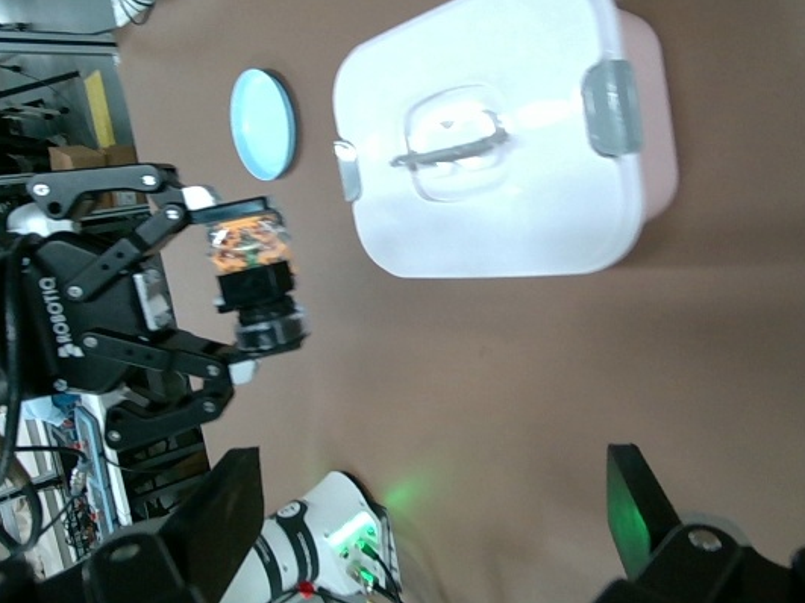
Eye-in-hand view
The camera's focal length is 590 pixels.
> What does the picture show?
A robot's gripper and other robotic arms are around a brown surface holding a lidded plastic container and a small light blue round object.
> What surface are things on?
They are on a plain brown surface.
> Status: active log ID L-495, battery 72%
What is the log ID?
The log ID is L-495.
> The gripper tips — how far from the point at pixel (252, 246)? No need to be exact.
7 inches.
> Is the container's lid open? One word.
No
